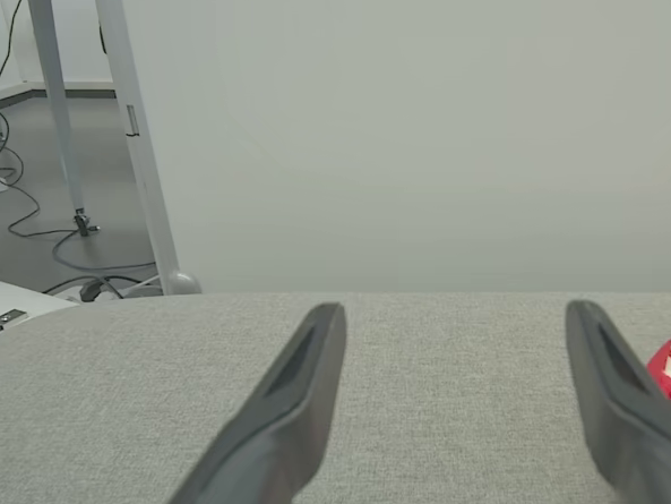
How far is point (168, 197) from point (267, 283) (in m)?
0.149

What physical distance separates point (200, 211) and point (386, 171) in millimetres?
222

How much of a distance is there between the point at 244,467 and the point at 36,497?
0.253 m

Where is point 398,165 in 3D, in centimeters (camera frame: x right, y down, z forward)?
(7.0, -9.4, 60.5)

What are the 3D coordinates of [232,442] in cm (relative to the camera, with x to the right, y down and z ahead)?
(-1.4, 2.7, 8.0)

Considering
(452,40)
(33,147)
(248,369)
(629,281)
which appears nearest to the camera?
(248,369)

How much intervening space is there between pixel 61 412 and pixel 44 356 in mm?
73

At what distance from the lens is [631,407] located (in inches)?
2.94

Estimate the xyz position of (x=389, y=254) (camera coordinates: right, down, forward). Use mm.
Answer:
(65, 2, 654)

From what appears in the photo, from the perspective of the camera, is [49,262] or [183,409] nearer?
[183,409]

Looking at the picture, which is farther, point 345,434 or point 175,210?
point 175,210

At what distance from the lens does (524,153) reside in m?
0.571

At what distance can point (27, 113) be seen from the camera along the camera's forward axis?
2.431 metres

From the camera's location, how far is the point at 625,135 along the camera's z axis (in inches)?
21.29

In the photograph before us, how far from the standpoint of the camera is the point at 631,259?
1.953 ft

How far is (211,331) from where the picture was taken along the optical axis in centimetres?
39.4

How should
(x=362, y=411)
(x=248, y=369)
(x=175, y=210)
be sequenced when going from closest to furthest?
(x=362, y=411), (x=248, y=369), (x=175, y=210)

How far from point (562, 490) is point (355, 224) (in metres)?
0.438

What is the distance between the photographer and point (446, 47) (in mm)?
544

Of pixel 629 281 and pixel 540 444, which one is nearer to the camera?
pixel 540 444

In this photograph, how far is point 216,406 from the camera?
31.9 centimetres

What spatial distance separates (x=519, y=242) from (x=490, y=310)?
24.9cm

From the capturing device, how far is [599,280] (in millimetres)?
614
